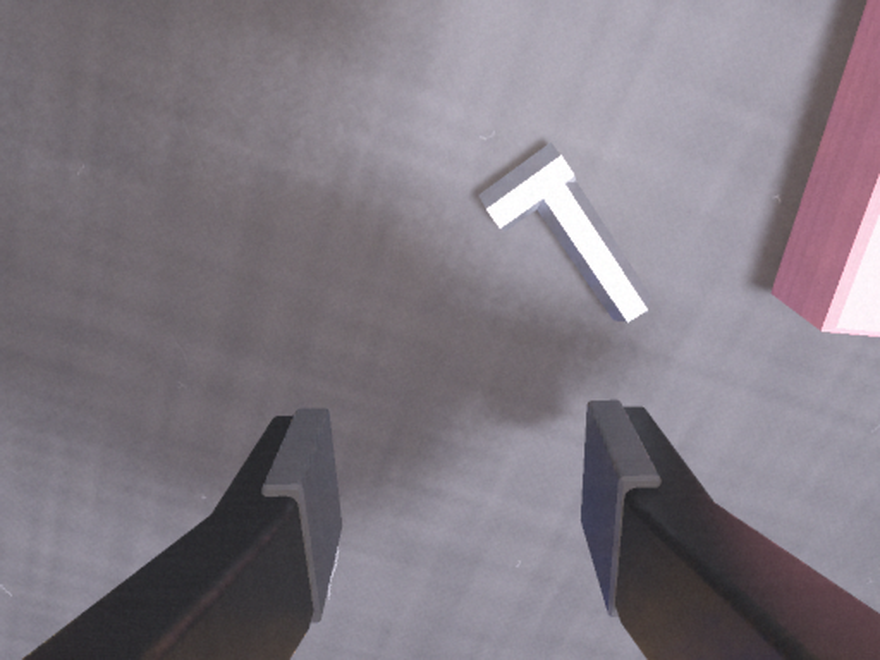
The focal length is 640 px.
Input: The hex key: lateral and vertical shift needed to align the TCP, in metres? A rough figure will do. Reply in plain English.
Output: Roughly 0.02 m to the right and 0.04 m up.
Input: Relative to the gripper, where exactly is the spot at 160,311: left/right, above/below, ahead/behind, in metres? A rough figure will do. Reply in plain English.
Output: 0.06 m to the left, 0.02 m up and 0.03 m forward to get there.
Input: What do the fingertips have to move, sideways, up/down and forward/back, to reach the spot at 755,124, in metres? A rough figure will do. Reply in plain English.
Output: To get to the spot at 755,124: 0.05 m to the right, 0.05 m up and 0.03 m forward.
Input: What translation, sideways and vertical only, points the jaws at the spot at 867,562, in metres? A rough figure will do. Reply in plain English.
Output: I'd say 0.10 m to the right and 0.05 m down.
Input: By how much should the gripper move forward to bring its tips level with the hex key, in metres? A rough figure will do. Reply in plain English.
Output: It's 0.02 m.
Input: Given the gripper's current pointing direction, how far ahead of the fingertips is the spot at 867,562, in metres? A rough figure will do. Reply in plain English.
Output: Approximately 0.03 m.
